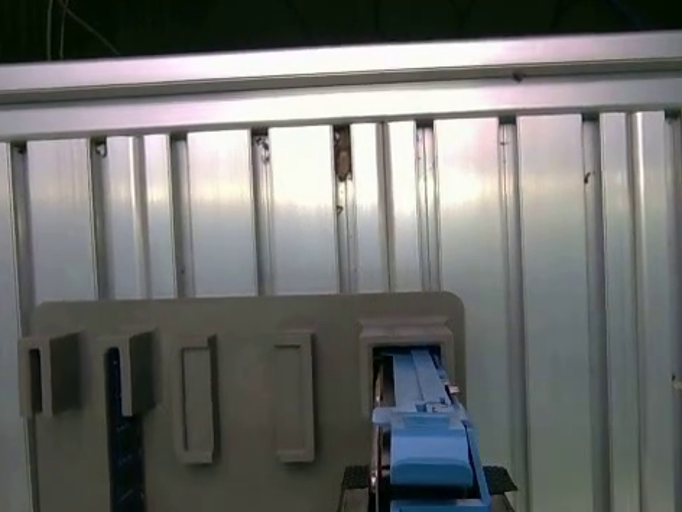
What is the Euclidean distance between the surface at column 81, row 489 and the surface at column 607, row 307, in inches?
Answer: 10.7 in
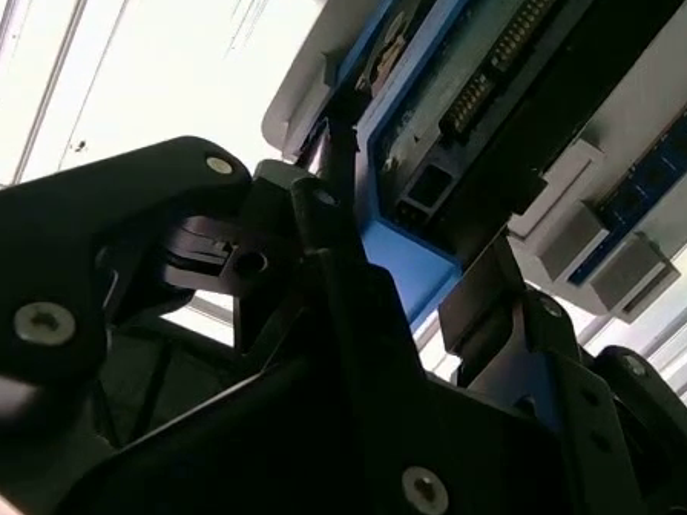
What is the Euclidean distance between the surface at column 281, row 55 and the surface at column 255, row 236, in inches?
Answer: 6.6 in
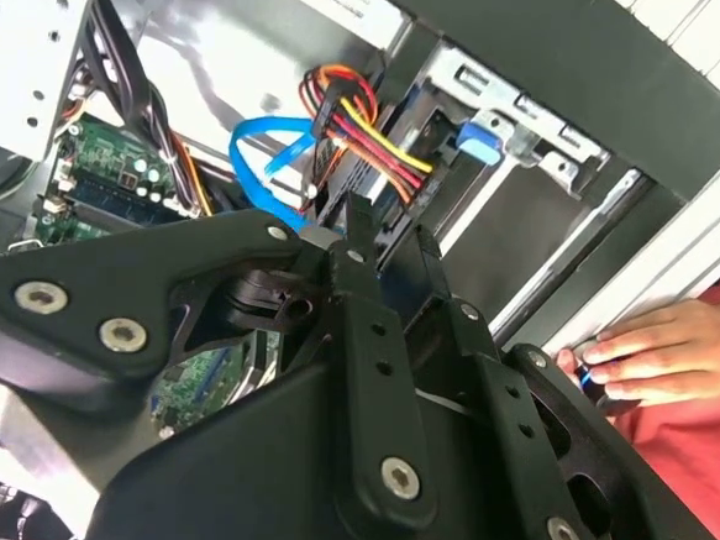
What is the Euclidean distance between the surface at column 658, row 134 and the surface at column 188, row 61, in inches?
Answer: 10.5 in
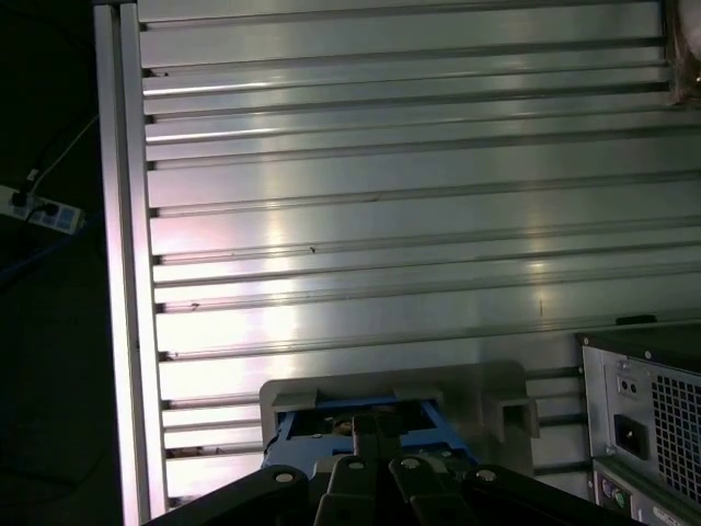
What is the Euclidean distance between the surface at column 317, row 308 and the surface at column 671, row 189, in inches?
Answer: 12.7 in
